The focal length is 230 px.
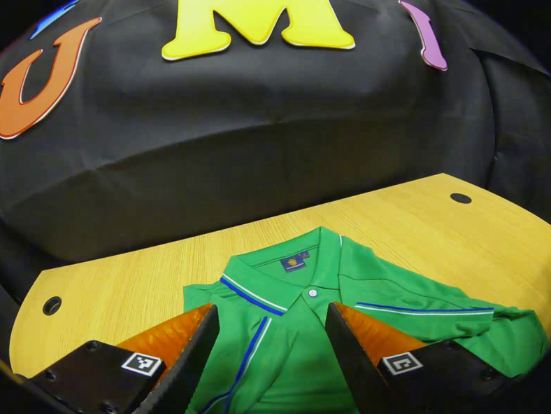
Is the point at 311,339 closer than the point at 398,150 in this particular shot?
Yes

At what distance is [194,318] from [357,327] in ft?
0.32

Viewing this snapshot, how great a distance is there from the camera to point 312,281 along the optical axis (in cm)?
21.9

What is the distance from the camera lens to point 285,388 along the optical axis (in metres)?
0.11

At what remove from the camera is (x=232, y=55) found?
0.27 metres

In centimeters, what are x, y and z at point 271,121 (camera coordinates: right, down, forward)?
(-0.6, -15.1, 32.6)

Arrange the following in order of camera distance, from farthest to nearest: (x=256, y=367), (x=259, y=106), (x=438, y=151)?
(x=438, y=151) > (x=259, y=106) > (x=256, y=367)

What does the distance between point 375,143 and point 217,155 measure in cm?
30.0

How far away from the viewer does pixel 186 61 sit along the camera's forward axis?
256 mm

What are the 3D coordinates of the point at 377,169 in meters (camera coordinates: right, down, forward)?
(0.212, -0.093, 0.429)

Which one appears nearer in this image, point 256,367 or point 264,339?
point 256,367

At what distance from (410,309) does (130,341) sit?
0.22 metres

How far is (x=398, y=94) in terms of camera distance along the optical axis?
1.163 ft

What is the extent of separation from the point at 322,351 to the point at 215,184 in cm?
30.2

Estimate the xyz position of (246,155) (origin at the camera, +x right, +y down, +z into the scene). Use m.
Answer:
(-0.045, -0.093, 0.341)

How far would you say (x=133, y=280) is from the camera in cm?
26.3

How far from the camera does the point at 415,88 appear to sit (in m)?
0.35

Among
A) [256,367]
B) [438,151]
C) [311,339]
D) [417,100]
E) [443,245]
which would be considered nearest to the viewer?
[256,367]

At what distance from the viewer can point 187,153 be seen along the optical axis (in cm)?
31.4

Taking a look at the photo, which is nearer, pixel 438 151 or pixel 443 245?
pixel 443 245

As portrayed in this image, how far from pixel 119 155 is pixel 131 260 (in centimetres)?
19.8

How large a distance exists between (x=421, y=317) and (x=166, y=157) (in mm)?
393

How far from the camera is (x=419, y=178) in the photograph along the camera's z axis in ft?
1.53
